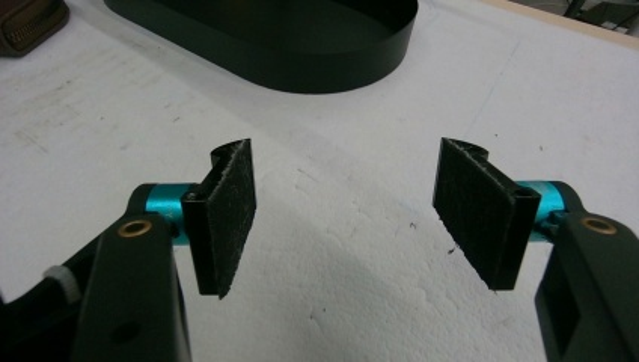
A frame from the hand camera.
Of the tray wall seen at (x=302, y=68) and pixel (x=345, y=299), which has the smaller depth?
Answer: Pixel (x=345, y=299)
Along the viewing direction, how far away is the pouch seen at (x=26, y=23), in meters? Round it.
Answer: ~0.23 m
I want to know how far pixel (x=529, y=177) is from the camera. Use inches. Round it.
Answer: ~7 in
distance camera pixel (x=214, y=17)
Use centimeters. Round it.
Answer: ~27 cm
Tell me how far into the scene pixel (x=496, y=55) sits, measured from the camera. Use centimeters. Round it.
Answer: ~25 cm
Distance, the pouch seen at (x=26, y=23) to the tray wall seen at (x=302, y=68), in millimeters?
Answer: ~198 mm
